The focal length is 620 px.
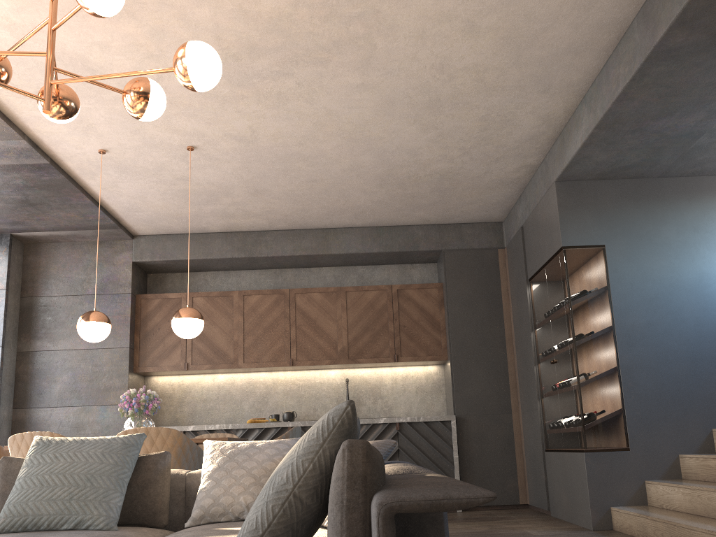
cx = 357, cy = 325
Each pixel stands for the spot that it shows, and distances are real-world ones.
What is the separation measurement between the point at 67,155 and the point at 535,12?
3.66 meters

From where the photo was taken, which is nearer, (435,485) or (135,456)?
(435,485)

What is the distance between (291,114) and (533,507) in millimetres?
4297

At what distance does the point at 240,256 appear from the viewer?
266 inches

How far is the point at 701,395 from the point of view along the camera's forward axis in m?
4.74

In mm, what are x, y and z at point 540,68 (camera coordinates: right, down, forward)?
(1196, -1681, 4039)

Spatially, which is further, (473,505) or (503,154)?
(503,154)

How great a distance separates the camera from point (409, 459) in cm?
624

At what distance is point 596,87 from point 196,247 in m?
4.33

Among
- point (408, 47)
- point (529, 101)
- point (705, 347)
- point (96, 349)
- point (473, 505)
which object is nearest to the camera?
point (473, 505)

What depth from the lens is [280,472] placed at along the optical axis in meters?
1.51

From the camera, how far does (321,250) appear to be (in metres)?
6.76

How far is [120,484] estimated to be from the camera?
2.65 m

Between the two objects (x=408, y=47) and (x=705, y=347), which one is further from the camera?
(x=705, y=347)

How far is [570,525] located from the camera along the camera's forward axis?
4880 mm

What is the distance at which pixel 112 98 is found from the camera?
13.7 feet

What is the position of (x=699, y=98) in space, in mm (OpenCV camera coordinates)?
(2170, -1437, 3922)

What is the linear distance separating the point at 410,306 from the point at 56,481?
15.2 feet

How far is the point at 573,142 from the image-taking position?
4628mm

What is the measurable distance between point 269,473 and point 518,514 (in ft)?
12.3

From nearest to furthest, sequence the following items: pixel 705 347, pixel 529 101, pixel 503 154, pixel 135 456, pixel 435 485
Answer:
pixel 435 485 < pixel 135 456 < pixel 529 101 < pixel 705 347 < pixel 503 154

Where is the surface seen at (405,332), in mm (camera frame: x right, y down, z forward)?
(522, 80, 6729)

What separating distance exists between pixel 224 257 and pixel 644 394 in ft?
14.3
